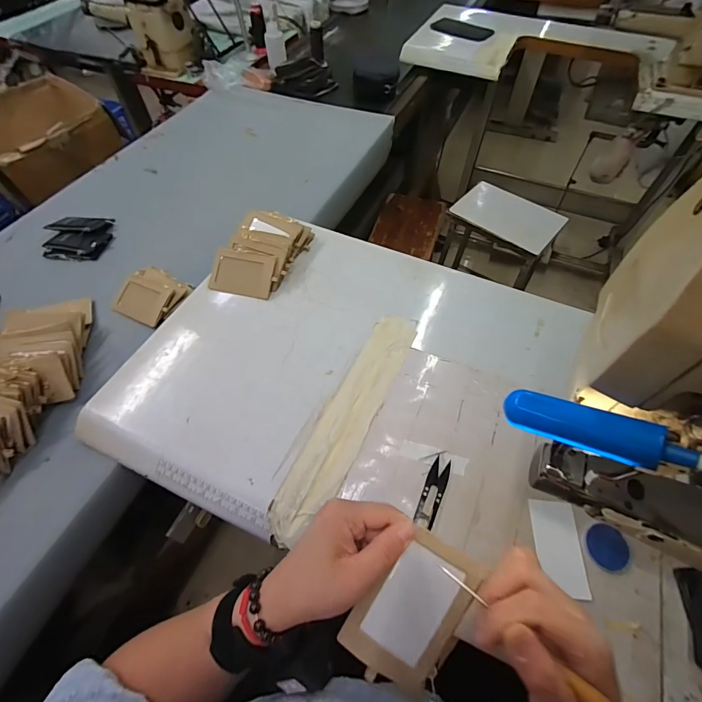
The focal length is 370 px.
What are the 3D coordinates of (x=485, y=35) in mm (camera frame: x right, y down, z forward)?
(446, -1045, 1219)

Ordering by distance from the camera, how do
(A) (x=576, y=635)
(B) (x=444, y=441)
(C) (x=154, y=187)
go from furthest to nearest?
(C) (x=154, y=187) > (B) (x=444, y=441) > (A) (x=576, y=635)

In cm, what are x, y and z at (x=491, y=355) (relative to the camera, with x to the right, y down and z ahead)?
(21.8, 0.7, 56.6)

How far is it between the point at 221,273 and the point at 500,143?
83.61 inches

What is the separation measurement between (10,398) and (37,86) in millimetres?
1440

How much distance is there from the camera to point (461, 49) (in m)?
1.162

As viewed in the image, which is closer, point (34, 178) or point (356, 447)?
point (356, 447)

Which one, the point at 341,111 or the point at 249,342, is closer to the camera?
the point at 249,342

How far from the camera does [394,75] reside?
3.665 feet

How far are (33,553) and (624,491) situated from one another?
2.123 ft

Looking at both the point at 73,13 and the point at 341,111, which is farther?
the point at 73,13

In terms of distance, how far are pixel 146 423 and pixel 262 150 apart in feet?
2.514

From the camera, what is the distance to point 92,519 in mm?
494

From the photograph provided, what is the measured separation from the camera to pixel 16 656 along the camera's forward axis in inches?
17.76

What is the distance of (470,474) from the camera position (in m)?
0.465

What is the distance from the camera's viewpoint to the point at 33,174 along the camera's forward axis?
115.5 cm

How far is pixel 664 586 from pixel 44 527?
0.735 m

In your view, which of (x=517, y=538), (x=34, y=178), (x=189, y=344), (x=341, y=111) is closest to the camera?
(x=517, y=538)

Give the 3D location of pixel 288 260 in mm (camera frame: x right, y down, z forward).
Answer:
(-108, -158, 644)

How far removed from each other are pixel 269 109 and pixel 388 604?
1212 millimetres

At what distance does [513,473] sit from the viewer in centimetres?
46.0

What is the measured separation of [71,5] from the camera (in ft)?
4.795

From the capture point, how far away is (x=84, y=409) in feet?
1.700
